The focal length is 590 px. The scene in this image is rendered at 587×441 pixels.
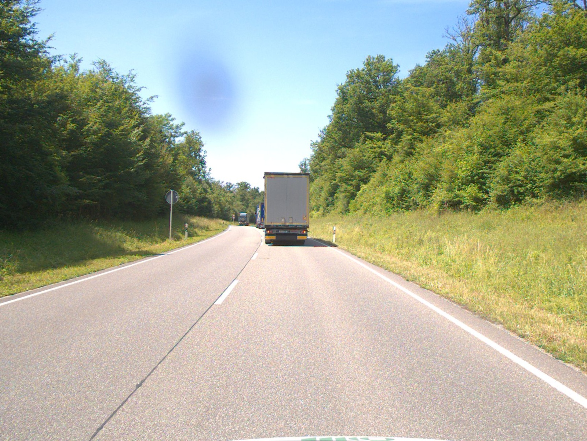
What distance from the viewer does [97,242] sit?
2841 cm

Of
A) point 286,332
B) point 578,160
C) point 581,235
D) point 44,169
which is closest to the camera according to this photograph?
point 286,332

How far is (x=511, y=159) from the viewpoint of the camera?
95.6 ft

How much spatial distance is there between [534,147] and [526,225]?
5.74m

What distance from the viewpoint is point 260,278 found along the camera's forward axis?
50.3 feet

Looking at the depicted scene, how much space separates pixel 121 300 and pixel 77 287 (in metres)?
2.63

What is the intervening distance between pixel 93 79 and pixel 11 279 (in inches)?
1096

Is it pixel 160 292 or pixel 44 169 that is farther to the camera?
pixel 44 169

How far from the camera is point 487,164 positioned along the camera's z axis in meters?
31.0

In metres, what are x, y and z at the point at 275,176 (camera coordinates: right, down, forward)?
(-0.98, -2.31, 32.50)

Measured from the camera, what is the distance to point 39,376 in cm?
583

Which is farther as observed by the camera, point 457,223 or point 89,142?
point 89,142

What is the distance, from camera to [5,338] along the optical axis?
7.64m

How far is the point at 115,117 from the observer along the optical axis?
41.3 m

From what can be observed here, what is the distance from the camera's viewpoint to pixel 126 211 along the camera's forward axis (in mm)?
47385

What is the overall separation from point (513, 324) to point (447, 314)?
129 centimetres

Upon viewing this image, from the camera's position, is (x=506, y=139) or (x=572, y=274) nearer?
(x=572, y=274)

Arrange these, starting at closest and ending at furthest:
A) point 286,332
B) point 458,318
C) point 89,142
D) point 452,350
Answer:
point 452,350
point 286,332
point 458,318
point 89,142

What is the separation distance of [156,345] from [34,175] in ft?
70.0

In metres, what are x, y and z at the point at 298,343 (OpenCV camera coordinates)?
(0.07, 1.44, 7.33)

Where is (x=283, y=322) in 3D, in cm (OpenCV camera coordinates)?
(-14, 142, 866)

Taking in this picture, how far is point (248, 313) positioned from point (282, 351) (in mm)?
2882

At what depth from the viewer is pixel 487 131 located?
31066 mm
